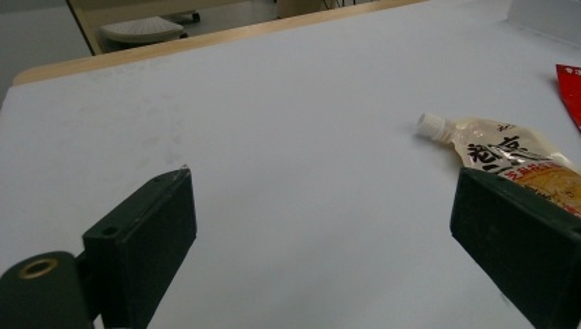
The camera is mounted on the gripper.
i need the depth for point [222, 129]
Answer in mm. 260 mm.
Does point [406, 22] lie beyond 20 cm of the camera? Yes.
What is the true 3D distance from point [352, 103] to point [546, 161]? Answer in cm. 16 cm.
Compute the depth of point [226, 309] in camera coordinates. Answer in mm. 156 mm.
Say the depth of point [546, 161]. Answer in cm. 22 cm.
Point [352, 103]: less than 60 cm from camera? Yes.
